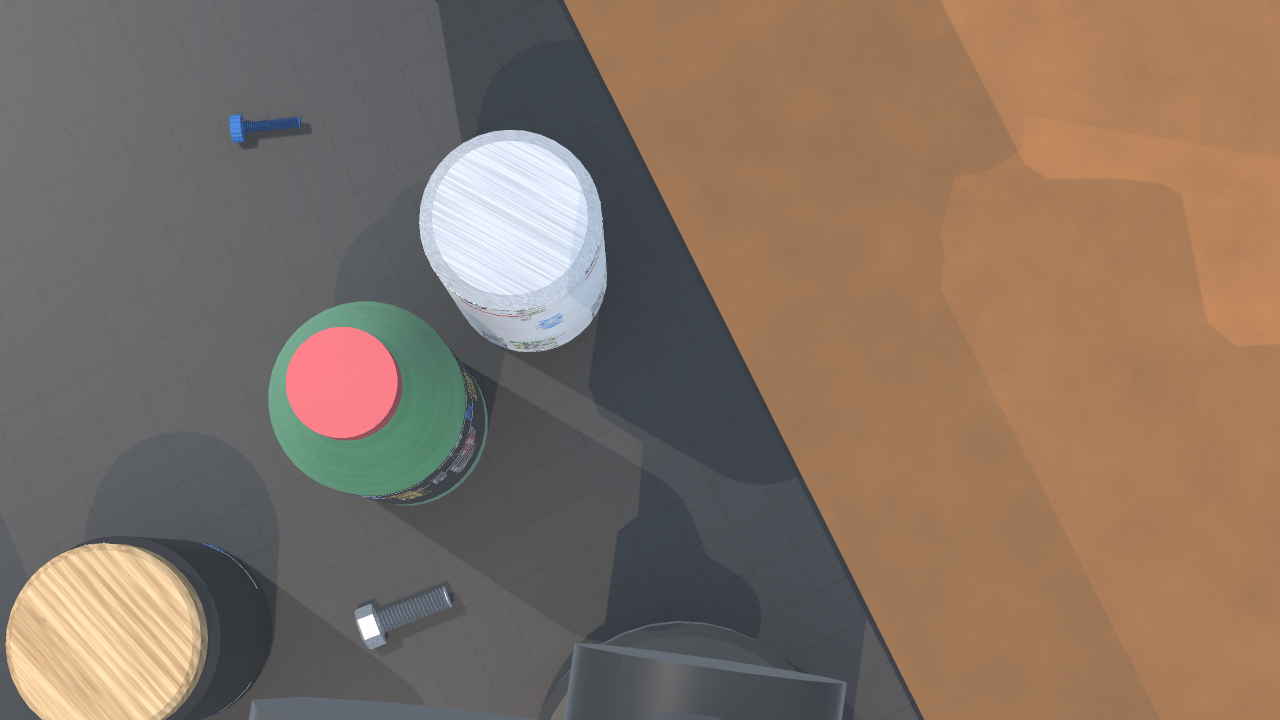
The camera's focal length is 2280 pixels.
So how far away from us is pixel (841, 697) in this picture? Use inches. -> Around 25.8 in.
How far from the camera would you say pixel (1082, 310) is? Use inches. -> Around 59.3 in.
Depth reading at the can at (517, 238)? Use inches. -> Around 25.8 in.
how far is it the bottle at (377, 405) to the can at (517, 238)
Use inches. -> Around 2.9 in.
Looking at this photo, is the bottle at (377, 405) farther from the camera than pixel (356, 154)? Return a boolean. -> False
